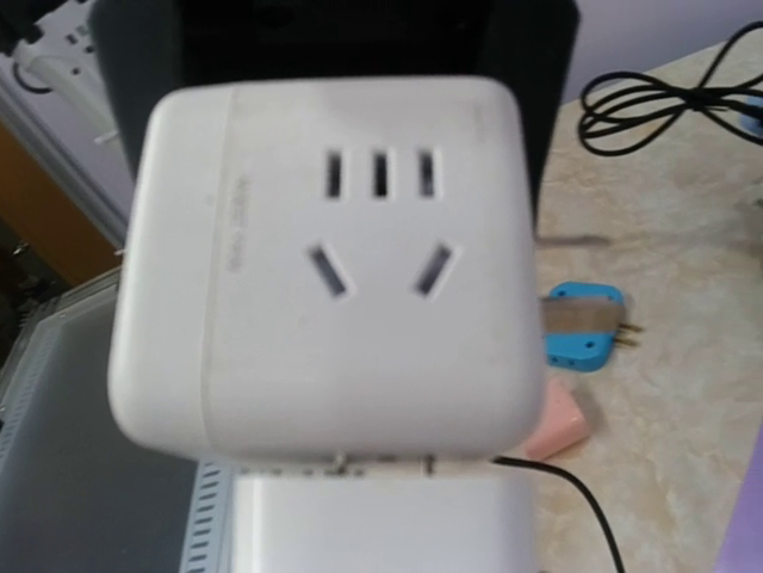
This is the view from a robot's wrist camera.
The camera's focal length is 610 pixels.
(1) Looking at this photo, which side of the white plug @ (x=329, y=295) holds the teal power strip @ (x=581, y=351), left or right?
A. left
B. right
Solution: B
(2) Seen from the camera, does reaching the teal power strip from its left put the hand between the white plug and the teal power strip?
A. no
B. yes
Solution: B
(3) Judging sizes from this photo as if everything were the same distance away, would you overestimate or underestimate the size of the teal power strip relative to the white plug?
A. underestimate
B. overestimate
Solution: A
(4) Would it be correct to say the white plug sits farther from the lens than the teal power strip?
A. yes
B. no
Solution: B
